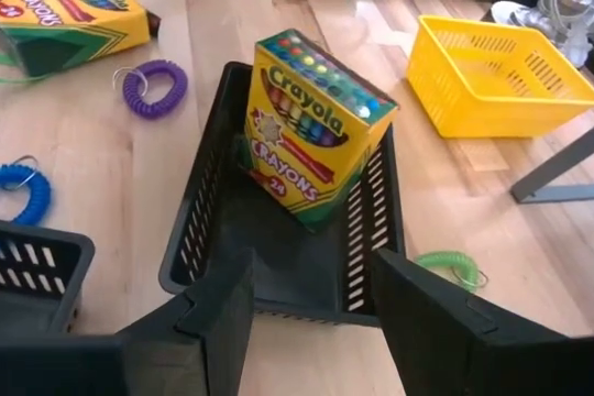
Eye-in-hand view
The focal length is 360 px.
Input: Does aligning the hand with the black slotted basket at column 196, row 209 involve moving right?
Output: no
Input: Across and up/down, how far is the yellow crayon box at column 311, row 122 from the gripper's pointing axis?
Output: It's 0.2 centimeters right and 2.9 centimeters up.
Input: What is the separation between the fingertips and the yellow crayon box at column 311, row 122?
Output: It measures 9.0 centimeters.
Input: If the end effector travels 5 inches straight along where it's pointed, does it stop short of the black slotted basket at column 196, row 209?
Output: no
